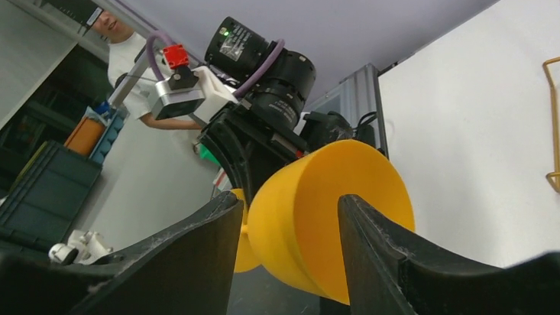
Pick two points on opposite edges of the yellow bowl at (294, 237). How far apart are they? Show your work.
True size ≈ 8.8 cm
Edge pixels: (277, 277), (383, 156)
Apparent size = sqrt((383 - 277)^2 + (277 - 156)^2) = 161 px
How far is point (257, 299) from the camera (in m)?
0.628
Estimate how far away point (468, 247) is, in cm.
40.0
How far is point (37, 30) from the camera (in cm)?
251.9
